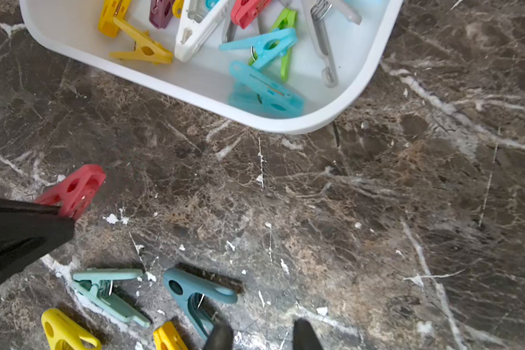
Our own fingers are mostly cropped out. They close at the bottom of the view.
hand lined up w/ the teal clothespin near (196, 291) to within 5 centimetres? Format: JSON -> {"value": false}
